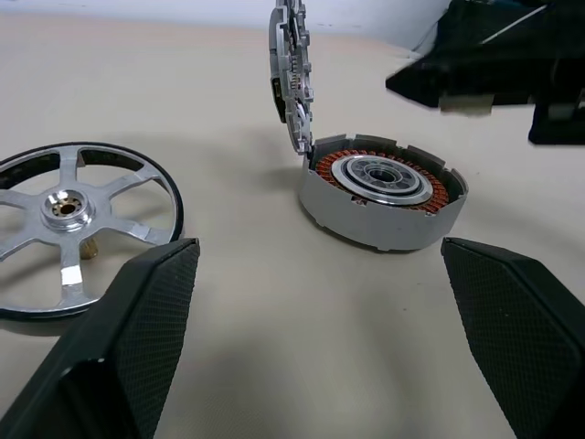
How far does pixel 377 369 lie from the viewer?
126mm

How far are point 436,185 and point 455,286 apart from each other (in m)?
0.122

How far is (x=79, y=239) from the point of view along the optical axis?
12.5cm

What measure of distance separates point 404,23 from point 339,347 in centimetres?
97.4

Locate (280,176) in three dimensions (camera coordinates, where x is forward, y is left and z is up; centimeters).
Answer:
(23.1, 0.7, 3.0)

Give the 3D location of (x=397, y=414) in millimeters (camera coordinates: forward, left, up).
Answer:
(113, -34, -62)

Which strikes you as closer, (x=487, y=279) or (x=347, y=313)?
(x=487, y=279)

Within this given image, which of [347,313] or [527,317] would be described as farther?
[347,313]

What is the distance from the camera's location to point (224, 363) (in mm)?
117

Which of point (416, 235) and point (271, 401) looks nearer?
point (271, 401)

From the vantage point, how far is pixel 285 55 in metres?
0.149

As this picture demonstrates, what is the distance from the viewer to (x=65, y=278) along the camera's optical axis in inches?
4.58

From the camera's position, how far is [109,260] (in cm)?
15.0

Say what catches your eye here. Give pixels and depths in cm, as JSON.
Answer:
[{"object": "spoked rotor", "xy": [73, 226], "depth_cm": 12.6}, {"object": "motor housing", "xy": [381, 189], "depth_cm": 18.8}]

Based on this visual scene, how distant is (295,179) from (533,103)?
0.434ft

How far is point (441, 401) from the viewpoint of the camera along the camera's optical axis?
0.117m

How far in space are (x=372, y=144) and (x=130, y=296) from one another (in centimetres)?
20.2

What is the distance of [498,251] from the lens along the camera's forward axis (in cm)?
8.4
